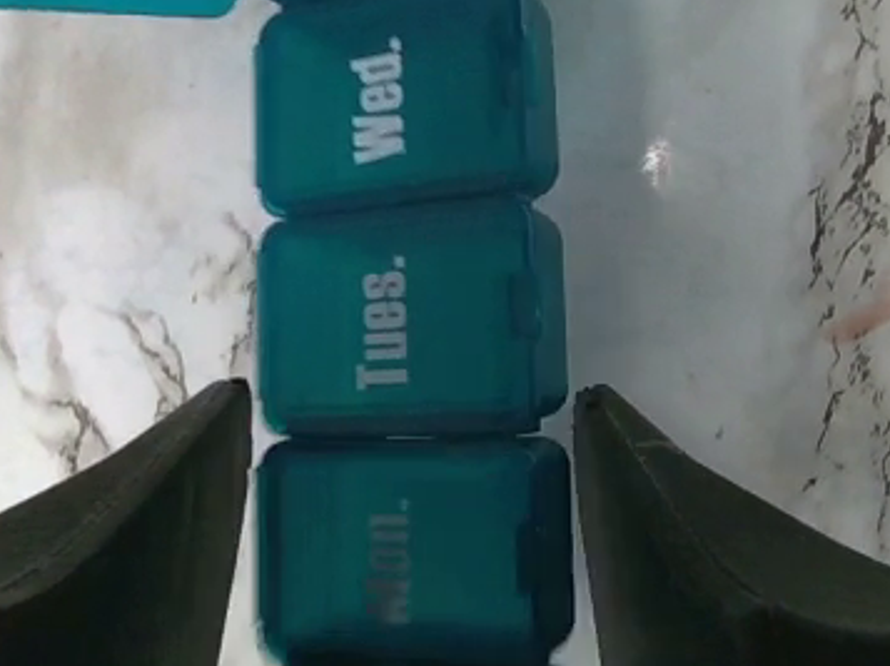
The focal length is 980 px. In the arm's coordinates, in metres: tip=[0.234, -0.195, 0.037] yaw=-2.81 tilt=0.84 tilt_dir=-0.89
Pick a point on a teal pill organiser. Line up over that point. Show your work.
Teal pill organiser: at (410, 323)
Going straight down, the gripper lands at: (411, 409)
Error right in the picture ≈ 0.008 m
Error up in the picture ≈ 0.016 m
Picture right, in the arm's axes = (cos(yaw), sin(yaw)) = (cos(-2.81), sin(-2.81)) = (-0.946, -0.326)
Picture up, in the arm's axes = (-sin(yaw), cos(yaw)) = (0.326, -0.946)
Move = error right × picture right + error up × picture up = 0.008 × (-0.946, -0.326) + 0.016 × (0.326, -0.946) = (-0.002, -0.018) m
Target = tip + move = (0.234, -0.195) + (-0.002, -0.018) = (0.232, -0.213) m
Distance to move = √((-0.002)² + (-0.018)²) = 0.018 m
Lined up before the move (within 0.02 m)? 0.018 < 0.02, so yes
